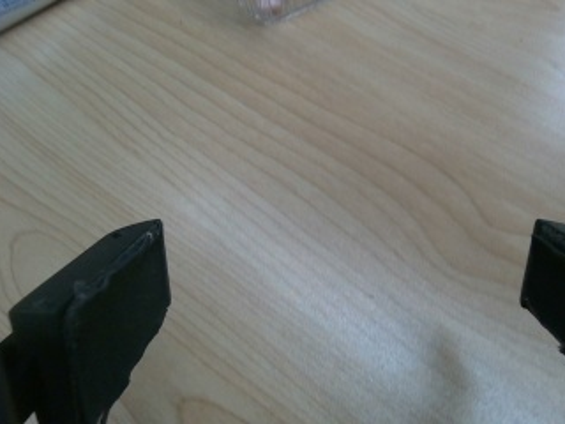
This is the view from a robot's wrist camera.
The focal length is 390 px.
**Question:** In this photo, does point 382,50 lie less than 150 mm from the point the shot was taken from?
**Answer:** no

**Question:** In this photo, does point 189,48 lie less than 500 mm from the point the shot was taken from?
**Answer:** yes

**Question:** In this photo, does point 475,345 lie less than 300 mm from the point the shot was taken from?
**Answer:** yes

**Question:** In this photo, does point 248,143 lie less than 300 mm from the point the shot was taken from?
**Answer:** yes

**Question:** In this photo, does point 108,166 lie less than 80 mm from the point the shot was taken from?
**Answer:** no

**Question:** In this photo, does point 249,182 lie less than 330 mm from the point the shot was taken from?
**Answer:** yes

